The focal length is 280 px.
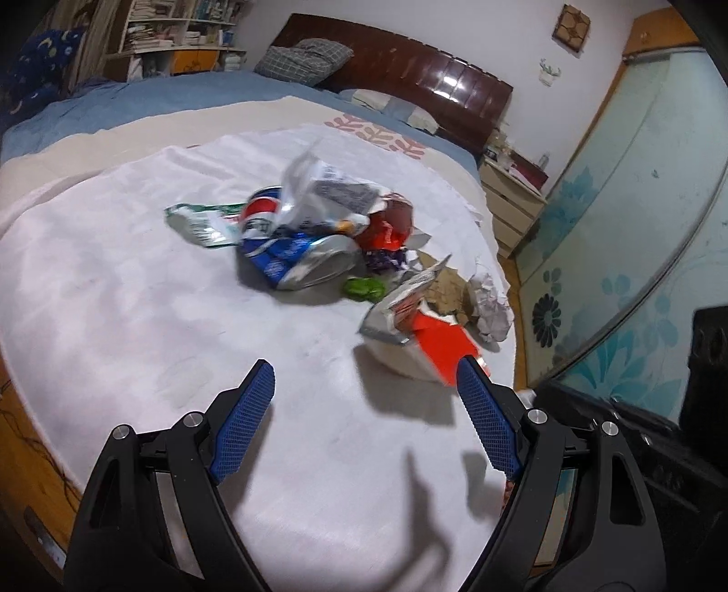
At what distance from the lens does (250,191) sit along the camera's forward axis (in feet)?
1.09

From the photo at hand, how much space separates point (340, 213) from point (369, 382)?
0.11 metres

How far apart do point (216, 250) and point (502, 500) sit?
314 millimetres

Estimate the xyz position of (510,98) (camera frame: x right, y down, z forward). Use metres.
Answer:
(1.050, -1.408, 1.446)

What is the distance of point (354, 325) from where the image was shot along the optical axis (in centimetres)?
20.3

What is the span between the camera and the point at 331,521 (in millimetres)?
107

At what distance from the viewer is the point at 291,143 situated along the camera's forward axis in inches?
20.87

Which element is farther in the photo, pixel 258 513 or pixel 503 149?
pixel 503 149

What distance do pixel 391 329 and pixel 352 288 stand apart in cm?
7.6

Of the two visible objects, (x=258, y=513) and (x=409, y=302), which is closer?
(x=258, y=513)

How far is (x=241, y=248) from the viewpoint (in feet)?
0.71

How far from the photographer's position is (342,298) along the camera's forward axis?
21.5 centimetres

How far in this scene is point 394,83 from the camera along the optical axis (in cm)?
151.6

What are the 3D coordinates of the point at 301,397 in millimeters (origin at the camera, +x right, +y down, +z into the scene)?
(-36, 59, 150)

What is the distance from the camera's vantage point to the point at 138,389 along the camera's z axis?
0.340ft

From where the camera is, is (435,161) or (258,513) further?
(435,161)

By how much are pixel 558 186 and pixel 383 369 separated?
2.20 meters

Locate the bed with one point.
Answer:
(113, 296)
